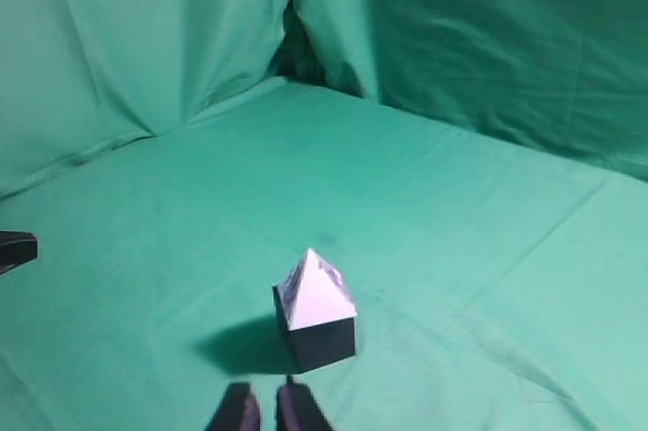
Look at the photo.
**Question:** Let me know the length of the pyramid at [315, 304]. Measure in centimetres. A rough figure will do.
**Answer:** 10

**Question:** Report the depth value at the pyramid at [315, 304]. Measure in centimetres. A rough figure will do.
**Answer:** 51

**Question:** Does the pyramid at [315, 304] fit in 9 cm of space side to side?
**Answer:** Yes.

